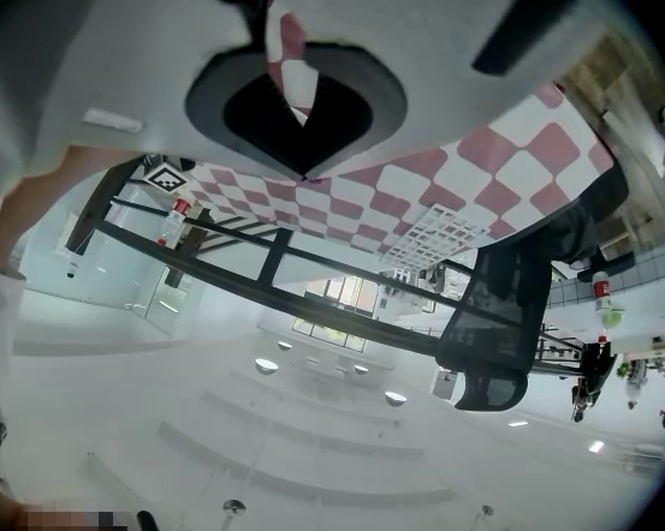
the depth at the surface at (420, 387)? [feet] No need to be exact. 16 feet
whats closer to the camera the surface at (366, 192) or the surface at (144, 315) The surface at (366, 192)
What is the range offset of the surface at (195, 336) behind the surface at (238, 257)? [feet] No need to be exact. 2 feet
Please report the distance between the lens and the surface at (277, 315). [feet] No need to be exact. 19 feet
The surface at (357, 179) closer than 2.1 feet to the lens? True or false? True
